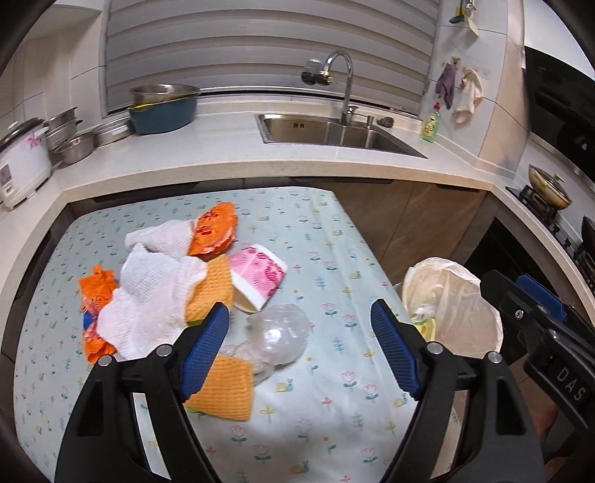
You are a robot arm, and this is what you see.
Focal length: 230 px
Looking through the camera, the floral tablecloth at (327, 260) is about 0.356 m away.
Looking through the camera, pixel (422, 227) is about 0.788 m away.
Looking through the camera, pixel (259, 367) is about 0.197 m away.
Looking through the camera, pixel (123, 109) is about 0.693 m away.
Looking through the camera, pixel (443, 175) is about 0.611 m away.
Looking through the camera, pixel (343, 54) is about 0.612 m away.
